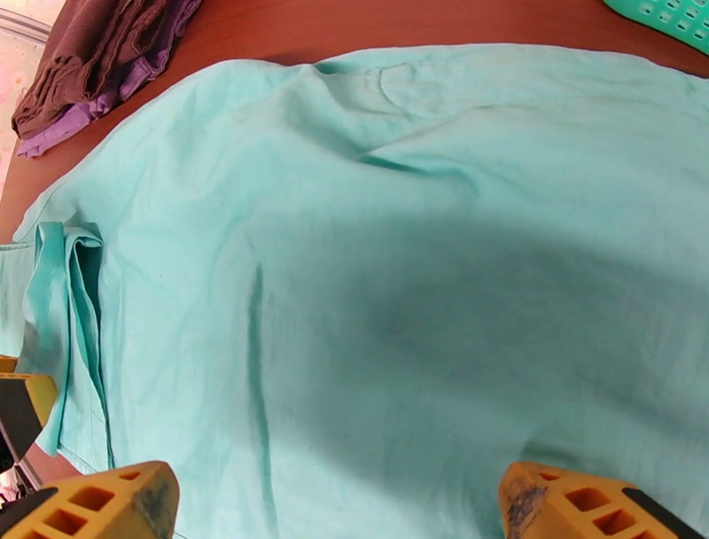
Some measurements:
Query: Robot, how far up or down in your own frame do you need to shift to line up with the brown cloth at x=97, y=53? Answer in millimetres. Roughly is fine. Write numbers in words.
Result: up: one hundred forty-nine millimetres
Query: How much do the fingers need to go left or right to get in line with the trousers at x=400, y=267? Answer in millimetres. Roughly is fine. Write numbers in words.
Result: right: fourteen millimetres
Query: Looking down the gripper's axis, how far ahead of the tips is the brown cloth at x=97, y=53? Answer in millimetres. Roughly is fine. Write numbers in words.
Result: one hundred forty-one millimetres
Query: Robot self-check: advance 100 millimetres in gripper direction; still short of the trousers at x=400, y=267? Write 1 for yes and 0 for no.
Result: 0
